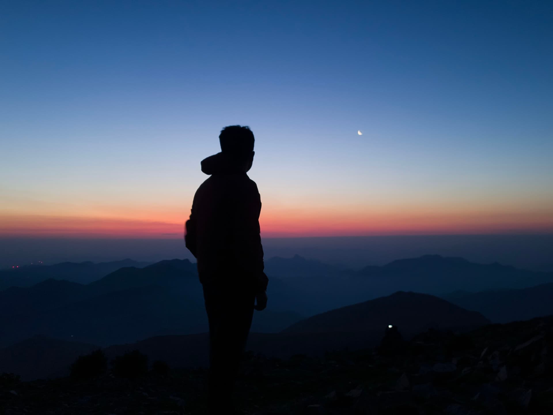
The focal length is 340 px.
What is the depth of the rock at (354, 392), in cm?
467.2
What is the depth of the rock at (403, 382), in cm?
499.6
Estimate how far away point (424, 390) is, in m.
4.551
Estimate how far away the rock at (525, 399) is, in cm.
371.3
